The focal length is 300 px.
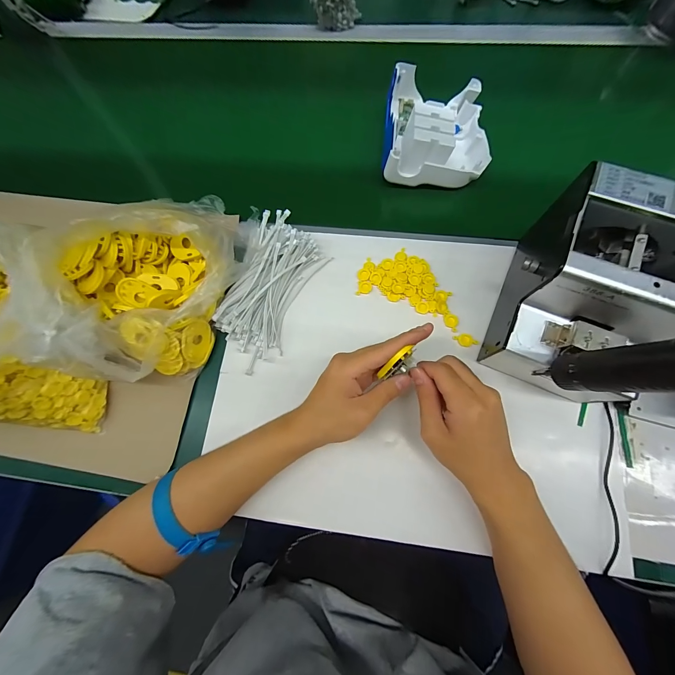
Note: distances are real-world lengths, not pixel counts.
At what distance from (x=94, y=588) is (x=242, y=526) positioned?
31.0 centimetres

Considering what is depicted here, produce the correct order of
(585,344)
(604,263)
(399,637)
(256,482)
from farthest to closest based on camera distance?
(399,637) → (256,482) → (585,344) → (604,263)

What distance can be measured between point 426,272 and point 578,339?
0.624ft

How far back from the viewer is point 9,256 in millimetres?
321

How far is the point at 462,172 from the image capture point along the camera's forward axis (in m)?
0.424

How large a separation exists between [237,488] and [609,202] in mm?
446

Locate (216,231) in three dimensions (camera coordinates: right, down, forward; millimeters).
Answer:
(-151, -132, 375)

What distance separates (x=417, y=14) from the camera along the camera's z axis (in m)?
0.609

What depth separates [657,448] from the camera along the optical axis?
1.118 feet

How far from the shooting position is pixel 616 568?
30.7 cm

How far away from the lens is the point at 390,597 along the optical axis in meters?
0.394

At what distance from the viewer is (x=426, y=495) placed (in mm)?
362

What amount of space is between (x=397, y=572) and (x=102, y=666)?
1.056 feet

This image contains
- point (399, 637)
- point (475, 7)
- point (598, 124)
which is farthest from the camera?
point (598, 124)

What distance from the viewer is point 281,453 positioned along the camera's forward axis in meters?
0.306

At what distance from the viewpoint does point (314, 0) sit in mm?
533

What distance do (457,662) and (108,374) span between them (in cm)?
54.3

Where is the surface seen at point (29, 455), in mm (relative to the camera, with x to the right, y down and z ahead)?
(-423, 162, 413)

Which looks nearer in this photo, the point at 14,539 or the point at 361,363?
the point at 361,363

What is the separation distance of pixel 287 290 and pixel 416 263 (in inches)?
7.17

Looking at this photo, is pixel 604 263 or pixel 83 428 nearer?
pixel 604 263

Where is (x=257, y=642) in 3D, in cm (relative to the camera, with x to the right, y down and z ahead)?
(-7.6, 29.0, 28.5)

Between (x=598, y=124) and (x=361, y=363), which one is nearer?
(x=361, y=363)
